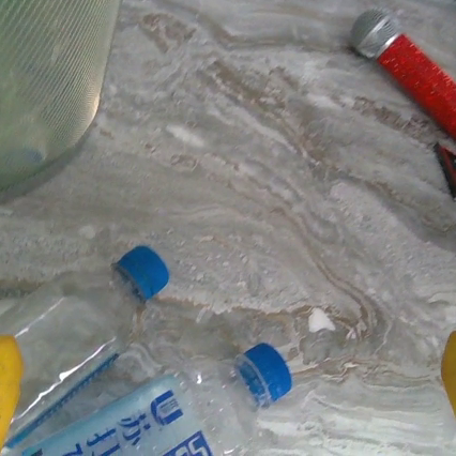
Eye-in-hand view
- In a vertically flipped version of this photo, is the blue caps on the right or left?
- Left
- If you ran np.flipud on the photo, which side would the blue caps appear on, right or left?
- Left
